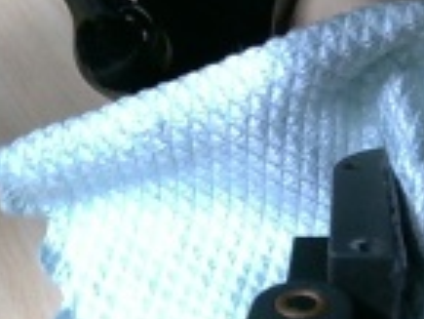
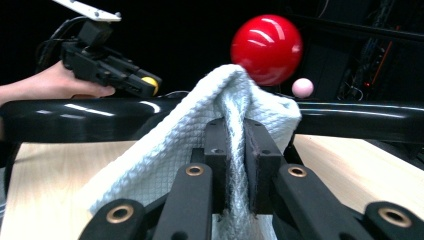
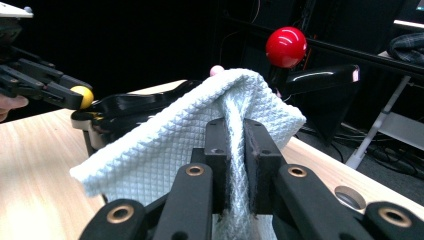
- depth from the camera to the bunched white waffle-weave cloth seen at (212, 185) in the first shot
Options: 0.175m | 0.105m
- 0.105m
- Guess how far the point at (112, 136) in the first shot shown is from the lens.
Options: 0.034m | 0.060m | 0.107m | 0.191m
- 0.107m
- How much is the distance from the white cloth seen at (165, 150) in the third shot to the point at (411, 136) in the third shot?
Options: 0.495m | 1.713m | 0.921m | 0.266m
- 1.713m
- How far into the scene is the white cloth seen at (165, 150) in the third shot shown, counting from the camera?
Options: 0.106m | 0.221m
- 0.106m
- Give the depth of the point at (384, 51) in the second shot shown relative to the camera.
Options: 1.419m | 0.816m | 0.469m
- 1.419m
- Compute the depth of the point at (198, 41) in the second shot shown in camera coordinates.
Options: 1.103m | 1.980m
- 1.103m
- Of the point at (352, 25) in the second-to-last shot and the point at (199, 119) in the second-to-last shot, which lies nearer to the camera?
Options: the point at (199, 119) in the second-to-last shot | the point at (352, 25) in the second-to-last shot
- the point at (199, 119) in the second-to-last shot
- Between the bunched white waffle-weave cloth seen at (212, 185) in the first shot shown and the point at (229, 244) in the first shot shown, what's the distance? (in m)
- 0.010m
